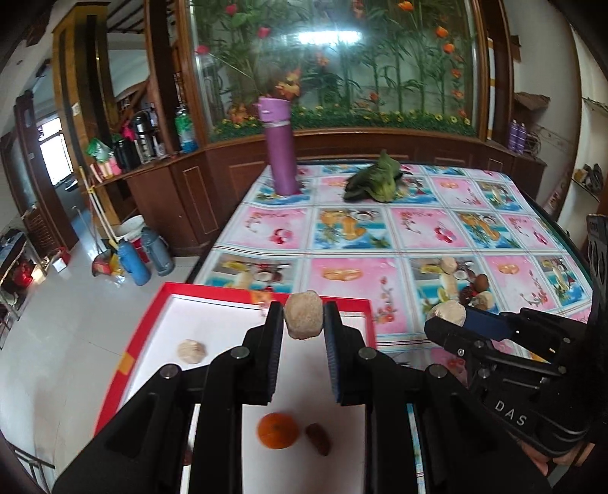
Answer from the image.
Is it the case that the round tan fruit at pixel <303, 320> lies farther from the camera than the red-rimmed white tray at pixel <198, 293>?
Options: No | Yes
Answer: No
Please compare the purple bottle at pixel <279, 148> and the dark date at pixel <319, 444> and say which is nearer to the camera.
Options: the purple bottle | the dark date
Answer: the dark date
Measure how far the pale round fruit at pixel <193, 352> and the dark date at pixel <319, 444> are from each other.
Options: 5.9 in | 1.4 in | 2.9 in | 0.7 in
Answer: 5.9 in
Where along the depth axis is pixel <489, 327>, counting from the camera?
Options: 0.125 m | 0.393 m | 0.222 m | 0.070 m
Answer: 0.125 m
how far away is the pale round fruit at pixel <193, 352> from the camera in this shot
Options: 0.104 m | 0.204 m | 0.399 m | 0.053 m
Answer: 0.204 m
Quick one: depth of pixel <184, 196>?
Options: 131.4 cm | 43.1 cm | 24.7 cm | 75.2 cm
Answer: 131.4 cm
